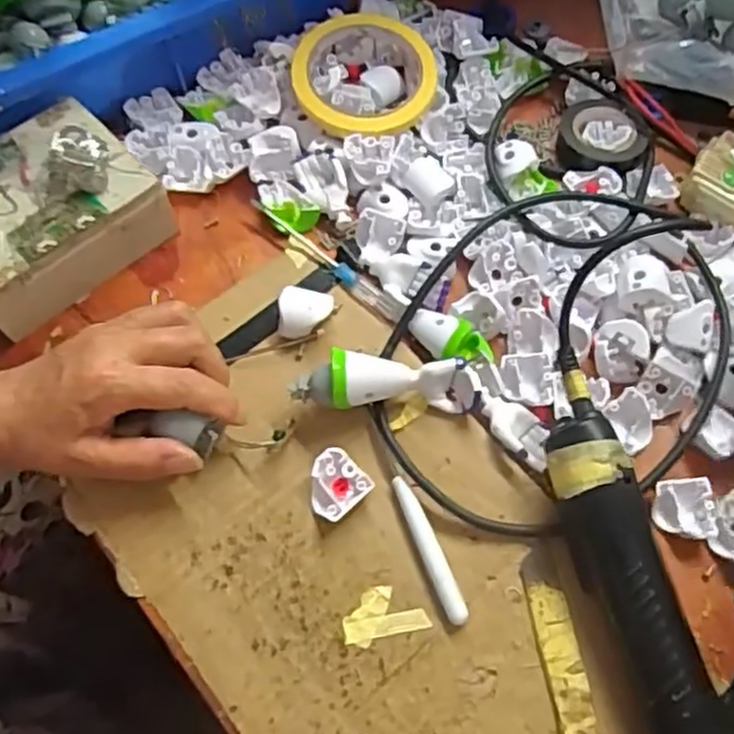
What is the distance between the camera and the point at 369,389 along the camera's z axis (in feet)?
1.352

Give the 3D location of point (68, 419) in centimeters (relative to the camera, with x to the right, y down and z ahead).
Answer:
(-14.7, 2.5, 39.1)

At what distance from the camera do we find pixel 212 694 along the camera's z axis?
384mm

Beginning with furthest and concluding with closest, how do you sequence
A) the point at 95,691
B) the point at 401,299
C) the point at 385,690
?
the point at 95,691 → the point at 401,299 → the point at 385,690

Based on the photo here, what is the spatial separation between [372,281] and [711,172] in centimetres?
22.9

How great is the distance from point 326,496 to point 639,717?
0.616 ft

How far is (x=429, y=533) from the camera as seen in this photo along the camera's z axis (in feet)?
1.342

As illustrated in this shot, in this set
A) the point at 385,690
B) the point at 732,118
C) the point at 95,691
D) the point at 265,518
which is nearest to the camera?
the point at 385,690

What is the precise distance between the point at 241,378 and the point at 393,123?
200 millimetres

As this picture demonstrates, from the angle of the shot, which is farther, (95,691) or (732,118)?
(95,691)

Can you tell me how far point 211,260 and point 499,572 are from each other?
26.0cm

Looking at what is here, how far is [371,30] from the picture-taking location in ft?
1.758

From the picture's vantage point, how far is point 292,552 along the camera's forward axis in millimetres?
409

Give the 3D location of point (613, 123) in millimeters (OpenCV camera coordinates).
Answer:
(175, -173, 516)

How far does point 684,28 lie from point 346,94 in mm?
236

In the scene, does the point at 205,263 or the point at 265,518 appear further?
the point at 205,263

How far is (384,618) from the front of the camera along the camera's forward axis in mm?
394

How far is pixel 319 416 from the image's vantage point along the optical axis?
44.2 cm

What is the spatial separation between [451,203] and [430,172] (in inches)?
1.02

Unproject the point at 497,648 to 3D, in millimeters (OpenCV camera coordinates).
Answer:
(66, 141, 384)

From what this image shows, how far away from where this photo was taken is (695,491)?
1.341 feet

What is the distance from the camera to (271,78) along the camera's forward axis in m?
0.520

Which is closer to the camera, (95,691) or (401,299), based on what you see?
(401,299)
